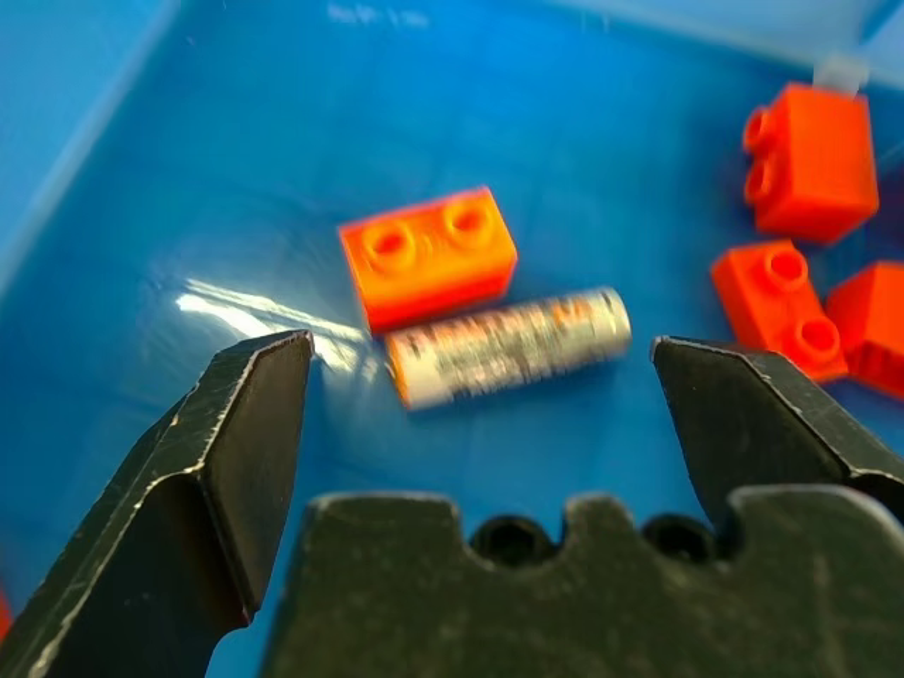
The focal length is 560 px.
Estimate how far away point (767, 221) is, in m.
0.128
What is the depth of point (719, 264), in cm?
12.4
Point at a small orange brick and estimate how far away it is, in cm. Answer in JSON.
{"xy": [428, 260], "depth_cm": 10.3}
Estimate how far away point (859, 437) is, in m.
0.065
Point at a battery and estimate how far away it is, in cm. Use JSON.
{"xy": [469, 356], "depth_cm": 10.4}
